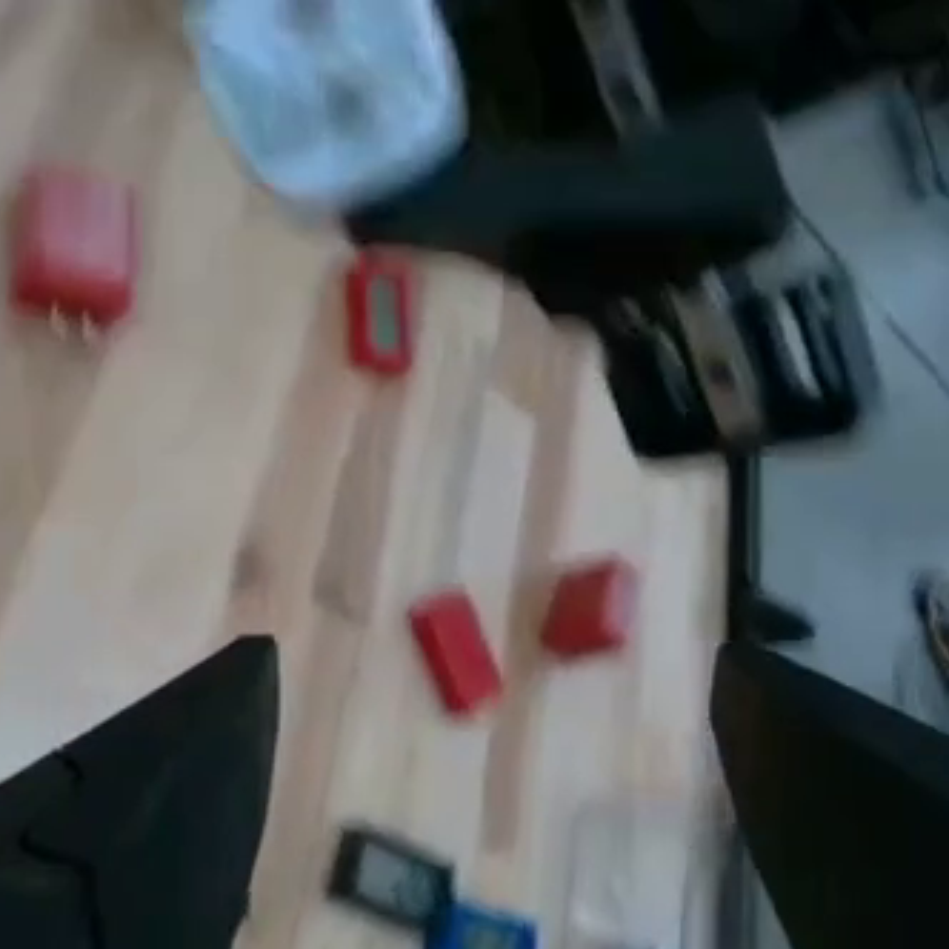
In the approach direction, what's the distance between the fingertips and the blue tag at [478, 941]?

25.5 cm

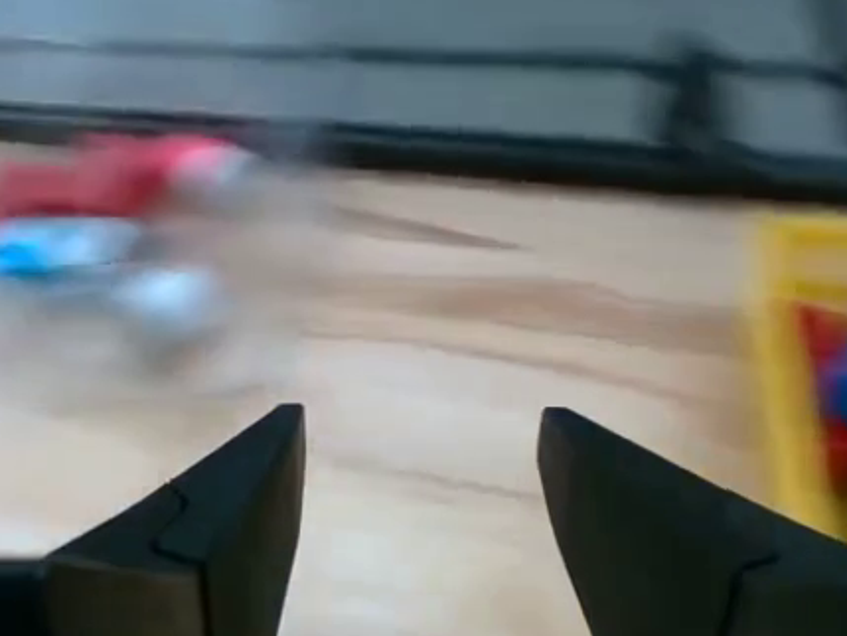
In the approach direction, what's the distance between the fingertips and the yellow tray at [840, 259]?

14.9 cm

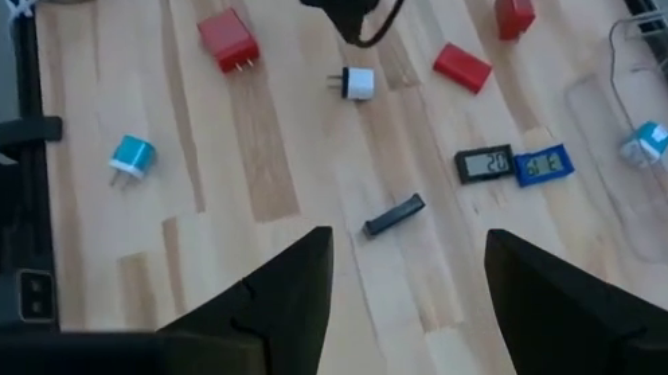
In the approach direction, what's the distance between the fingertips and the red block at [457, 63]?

42.7 cm

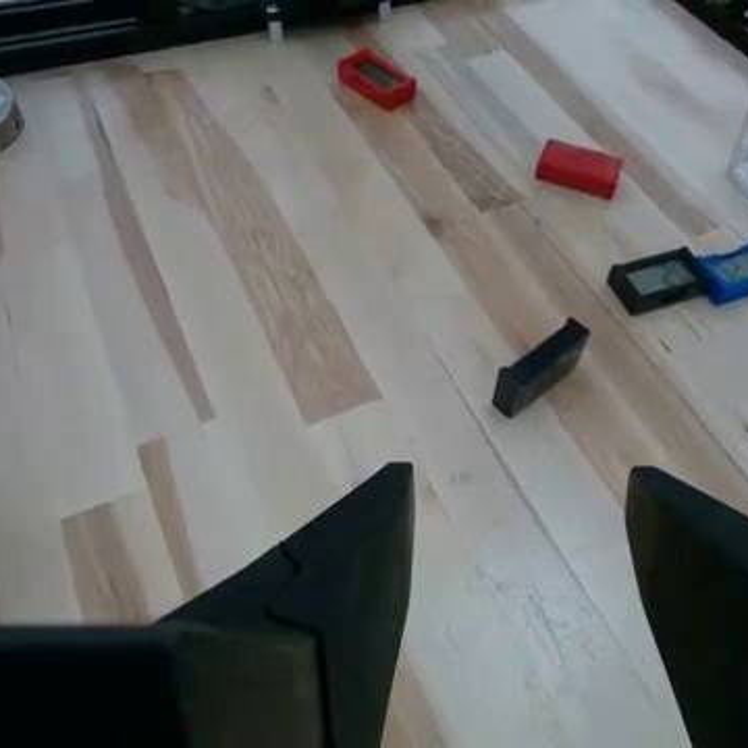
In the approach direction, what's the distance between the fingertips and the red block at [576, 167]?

44.0 cm

